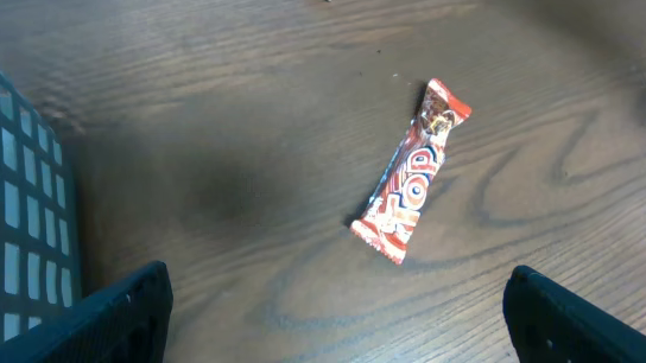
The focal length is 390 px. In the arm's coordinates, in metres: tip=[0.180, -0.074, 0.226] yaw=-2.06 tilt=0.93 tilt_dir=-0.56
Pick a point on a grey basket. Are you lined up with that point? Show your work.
Grey basket: pixel (19, 272)
Going straight down, the gripper lands at: (312, 326)
Error right in the image: about -0.159 m
Error up in the image: about 0.020 m
Image right, in the arm's axes = (cos(yaw), sin(yaw)) = (cos(-2.06), sin(-2.06)) = (-0.470, -0.883)
Image up, in the arm's axes = (-sin(yaw), cos(yaw)) = (0.883, -0.470)
Move = error right * image right + error up * image up = -0.159 * (-0.470, -0.883) + 0.020 * (0.883, -0.470) = (0.092, 0.131) m
New position = tip + move = (0.180, -0.074) + (0.092, 0.131) = (0.272, 0.057) m
Distance to move = sqrt(0.092^2 + 0.131^2) = 0.160 m
Lined up (within 0.02 m)? 0.160 >= 0.02, so no
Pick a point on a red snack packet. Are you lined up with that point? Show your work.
Red snack packet: pixel (386, 224)
Going straight down, the gripper lands at: (312, 326)
Error right in the image: about 0.061 m
Error up in the image: about 0.083 m
Image right, in the arm's axes = (cos(yaw), sin(yaw)) = (cos(-2.06), sin(-2.06)) = (-0.470, -0.883)
Image up, in the arm's axes = (-sin(yaw), cos(yaw)) = (0.883, -0.470)
Move = error right * image right + error up * image up = 0.061 * (-0.470, -0.883) + 0.083 * (0.883, -0.470) = (0.045, -0.093) m
New position = tip + move = (0.180, -0.074) + (0.045, -0.093) = (0.225, -0.167) m
Distance to move = sqrt(0.045^2 + (-0.093)^2) = 0.103 m
Lined up (within 0.02 m)? 0.103 >= 0.02, so no
